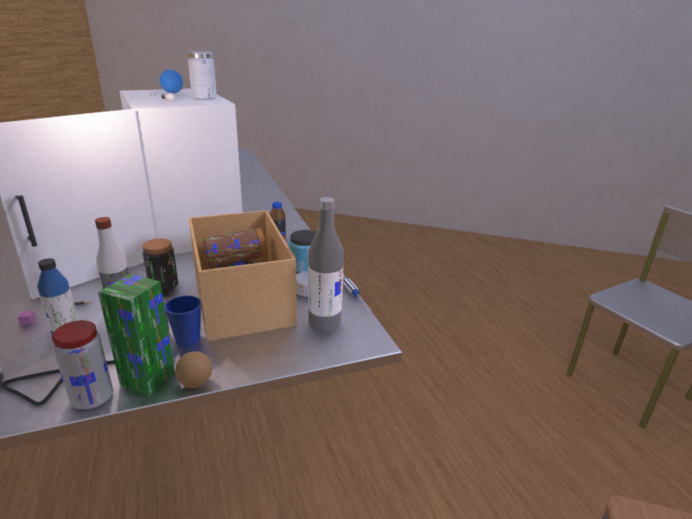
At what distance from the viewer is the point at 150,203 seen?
1.278m

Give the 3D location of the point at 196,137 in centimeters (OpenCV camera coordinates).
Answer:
(-40.3, -32.8, 127.6)

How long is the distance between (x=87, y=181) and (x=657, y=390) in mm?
2248

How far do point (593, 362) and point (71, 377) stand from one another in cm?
247.5

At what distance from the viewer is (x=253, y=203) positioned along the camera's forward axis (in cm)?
177.6

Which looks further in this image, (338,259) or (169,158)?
(169,158)

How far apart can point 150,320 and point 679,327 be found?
2.107m

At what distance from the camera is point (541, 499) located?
1.758 meters

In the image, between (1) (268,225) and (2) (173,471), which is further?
(2) (173,471)

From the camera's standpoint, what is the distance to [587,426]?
209.2 centimetres

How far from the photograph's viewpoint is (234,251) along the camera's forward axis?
1.137 meters

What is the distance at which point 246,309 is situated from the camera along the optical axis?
1.019 metres

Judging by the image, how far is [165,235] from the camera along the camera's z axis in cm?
134.7

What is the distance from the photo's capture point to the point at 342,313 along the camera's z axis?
1.136m

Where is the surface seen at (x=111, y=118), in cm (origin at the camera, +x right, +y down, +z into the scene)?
(-56.4, -33.7, 113.3)

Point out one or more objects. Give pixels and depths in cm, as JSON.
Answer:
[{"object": "ball", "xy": [193, 369], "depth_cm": 85.7}, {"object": "jar", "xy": [160, 262], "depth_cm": 115.2}, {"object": "bottle", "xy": [325, 272], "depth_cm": 99.9}]

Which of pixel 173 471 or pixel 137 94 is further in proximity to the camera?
pixel 173 471

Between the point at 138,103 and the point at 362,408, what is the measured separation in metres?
1.535
